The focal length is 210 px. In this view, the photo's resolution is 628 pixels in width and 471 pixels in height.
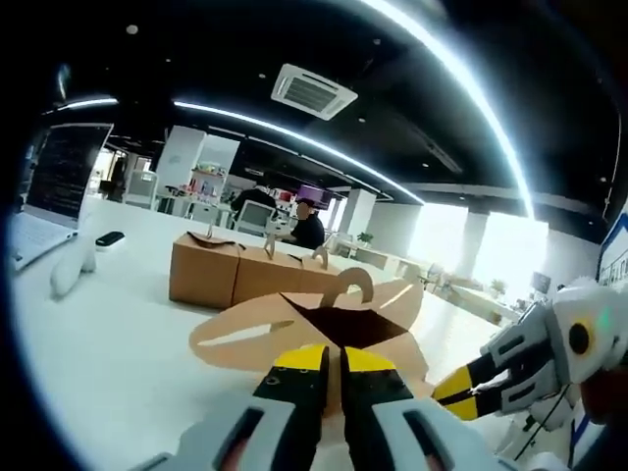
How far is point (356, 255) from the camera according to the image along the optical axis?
4.676 metres

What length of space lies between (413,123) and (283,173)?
409.2 cm

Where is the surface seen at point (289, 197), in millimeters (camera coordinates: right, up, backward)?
(-1064, 1497, -5452)

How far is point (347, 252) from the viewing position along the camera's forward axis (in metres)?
4.536

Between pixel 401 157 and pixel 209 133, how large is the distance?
4244 millimetres

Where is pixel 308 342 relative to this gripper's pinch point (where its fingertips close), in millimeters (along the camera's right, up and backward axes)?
(-11, -10, -6)

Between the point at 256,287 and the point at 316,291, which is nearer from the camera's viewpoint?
the point at 256,287

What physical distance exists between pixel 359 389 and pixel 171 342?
0.197 m

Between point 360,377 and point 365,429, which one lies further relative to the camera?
point 360,377

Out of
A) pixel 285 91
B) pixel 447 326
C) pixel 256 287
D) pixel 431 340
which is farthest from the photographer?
pixel 285 91

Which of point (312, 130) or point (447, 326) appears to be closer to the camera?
point (447, 326)

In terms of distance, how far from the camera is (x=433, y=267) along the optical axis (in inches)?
161.93

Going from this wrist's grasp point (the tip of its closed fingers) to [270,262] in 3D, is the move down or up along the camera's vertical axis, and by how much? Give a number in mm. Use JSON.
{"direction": "up", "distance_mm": 36}

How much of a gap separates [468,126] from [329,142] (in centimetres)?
255.9

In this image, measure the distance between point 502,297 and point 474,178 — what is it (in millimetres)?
2171

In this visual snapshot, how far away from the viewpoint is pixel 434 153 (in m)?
2.783

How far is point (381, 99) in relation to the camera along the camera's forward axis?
77.88 inches

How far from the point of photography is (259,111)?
8.986 feet

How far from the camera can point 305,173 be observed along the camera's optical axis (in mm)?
5468

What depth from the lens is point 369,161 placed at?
13.029 feet

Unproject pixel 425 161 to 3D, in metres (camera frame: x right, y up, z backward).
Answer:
(1.719, 1.626, -3.153)

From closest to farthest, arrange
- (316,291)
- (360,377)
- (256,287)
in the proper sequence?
(360,377), (256,287), (316,291)

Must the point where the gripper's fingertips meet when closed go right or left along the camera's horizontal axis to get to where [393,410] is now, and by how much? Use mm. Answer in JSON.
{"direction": "right", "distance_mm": 23}

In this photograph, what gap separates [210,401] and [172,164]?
16.963 ft

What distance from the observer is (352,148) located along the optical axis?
142.39 inches

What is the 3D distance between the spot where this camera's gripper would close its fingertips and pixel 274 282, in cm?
18.6

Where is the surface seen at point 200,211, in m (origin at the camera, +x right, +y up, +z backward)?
(-1.799, 0.578, -2.464)
